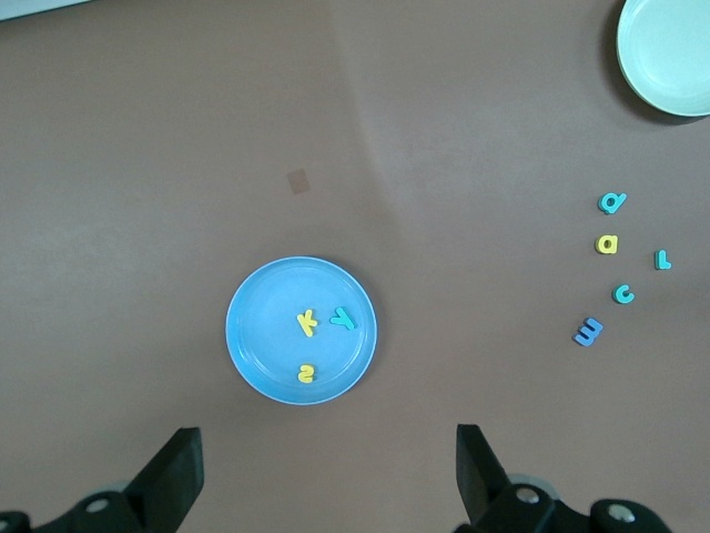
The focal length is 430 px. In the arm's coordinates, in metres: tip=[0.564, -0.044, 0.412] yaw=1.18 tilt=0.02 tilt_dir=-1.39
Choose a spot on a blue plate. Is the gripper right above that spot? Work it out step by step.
Blue plate: at (270, 344)
Spot straight below the gripper: (355, 289)
Error right in the image ≈ -0.118 m
Error up in the image ≈ -0.077 m
Image right, in the arm's axes = (cos(yaw), sin(yaw)) = (cos(1.18), sin(1.18)) = (0.381, 0.925)
Image up, in the arm's axes = (-sin(yaw), cos(yaw)) = (-0.925, 0.381)
Move = error right · image right + error up · image up = -0.118 · (0.381, 0.925) + (-0.077) · (-0.925, 0.381) = (0.026, -0.138) m
Target = tip + move = (0.564, -0.044) + (0.026, -0.138) = (0.590, -0.182) m
Distance to move = √(0.026² + (-0.138)²) = 0.140 m
Lined up (within 0.02 m)? 0.140 ≥ 0.02, so no
